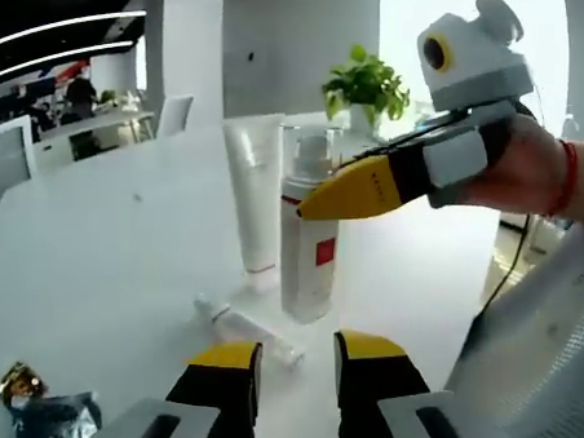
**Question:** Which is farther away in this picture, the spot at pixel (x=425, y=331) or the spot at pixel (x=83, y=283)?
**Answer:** the spot at pixel (x=83, y=283)

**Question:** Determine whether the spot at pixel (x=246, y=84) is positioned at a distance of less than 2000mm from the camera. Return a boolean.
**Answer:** False

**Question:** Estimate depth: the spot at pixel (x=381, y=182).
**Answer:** The camera is 120mm from the spot at pixel (x=381, y=182).

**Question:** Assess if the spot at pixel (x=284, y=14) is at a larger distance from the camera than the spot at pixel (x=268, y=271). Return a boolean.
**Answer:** True

